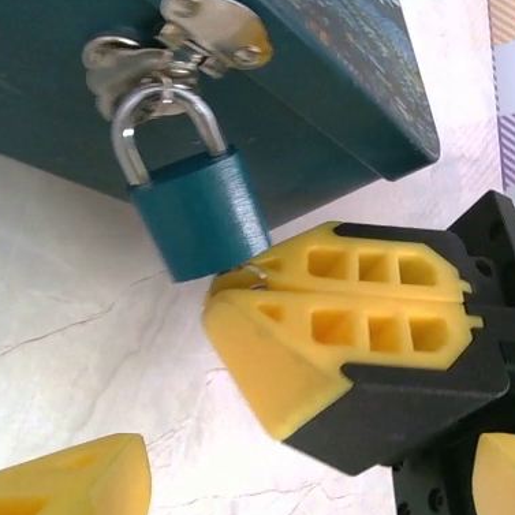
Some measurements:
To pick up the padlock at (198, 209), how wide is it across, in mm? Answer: 24
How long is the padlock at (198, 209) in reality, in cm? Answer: 4.2
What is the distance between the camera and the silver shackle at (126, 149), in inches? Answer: 4.3
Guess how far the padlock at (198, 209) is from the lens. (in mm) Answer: 113
